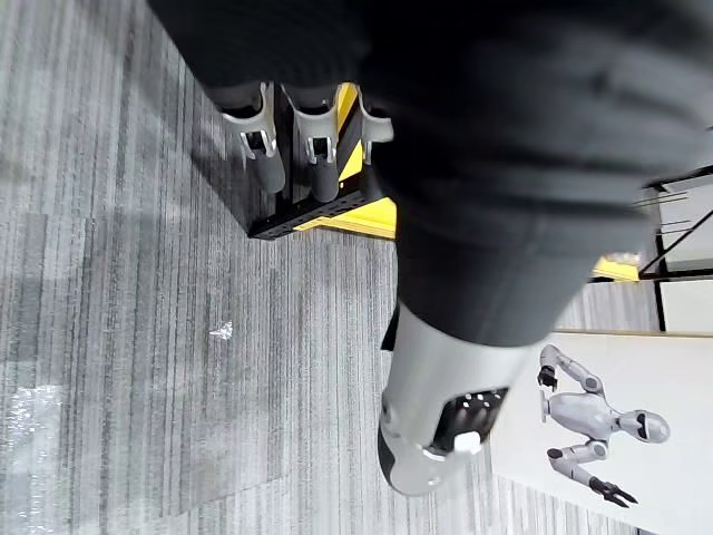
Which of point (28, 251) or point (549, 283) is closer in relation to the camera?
point (549, 283)

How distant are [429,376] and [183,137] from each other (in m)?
0.646

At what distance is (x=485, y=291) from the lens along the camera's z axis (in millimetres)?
75

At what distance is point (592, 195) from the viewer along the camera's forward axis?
6.1 centimetres

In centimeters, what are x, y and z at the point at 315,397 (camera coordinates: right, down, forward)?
(-10.1, 24.5, 68.6)

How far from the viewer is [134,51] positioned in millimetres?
541

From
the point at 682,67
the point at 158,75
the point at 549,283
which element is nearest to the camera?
the point at 682,67

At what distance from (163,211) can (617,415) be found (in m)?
1.097

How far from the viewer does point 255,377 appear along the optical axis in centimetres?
62.0

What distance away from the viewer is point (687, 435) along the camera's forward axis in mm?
721

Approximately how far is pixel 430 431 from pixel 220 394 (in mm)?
578

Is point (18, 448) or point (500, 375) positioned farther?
point (18, 448)

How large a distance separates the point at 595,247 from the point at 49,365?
631 millimetres

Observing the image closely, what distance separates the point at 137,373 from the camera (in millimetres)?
516

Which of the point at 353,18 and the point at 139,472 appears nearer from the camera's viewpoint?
the point at 353,18

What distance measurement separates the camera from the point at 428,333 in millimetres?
87

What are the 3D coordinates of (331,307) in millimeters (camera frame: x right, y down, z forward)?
(-74, 65, 730)

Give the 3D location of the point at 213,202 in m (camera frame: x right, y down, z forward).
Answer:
(-0.272, -0.134, 0.602)

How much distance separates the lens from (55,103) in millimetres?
475

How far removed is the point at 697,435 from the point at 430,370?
979 mm

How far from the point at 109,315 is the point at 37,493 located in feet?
0.793

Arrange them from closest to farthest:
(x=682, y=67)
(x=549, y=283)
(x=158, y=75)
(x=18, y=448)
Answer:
1. (x=682, y=67)
2. (x=549, y=283)
3. (x=18, y=448)
4. (x=158, y=75)

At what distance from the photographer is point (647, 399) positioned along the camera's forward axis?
2.595ft
